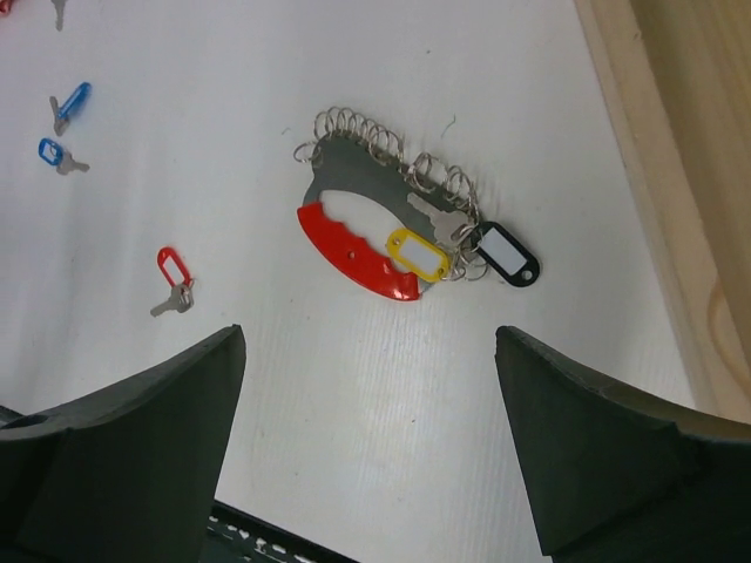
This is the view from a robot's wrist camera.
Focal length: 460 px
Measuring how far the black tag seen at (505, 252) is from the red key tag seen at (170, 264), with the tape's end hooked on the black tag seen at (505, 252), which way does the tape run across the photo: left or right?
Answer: left
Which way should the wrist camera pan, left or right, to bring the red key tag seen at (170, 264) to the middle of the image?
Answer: left
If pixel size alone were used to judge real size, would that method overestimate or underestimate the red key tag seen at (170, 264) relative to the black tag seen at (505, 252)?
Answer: underestimate
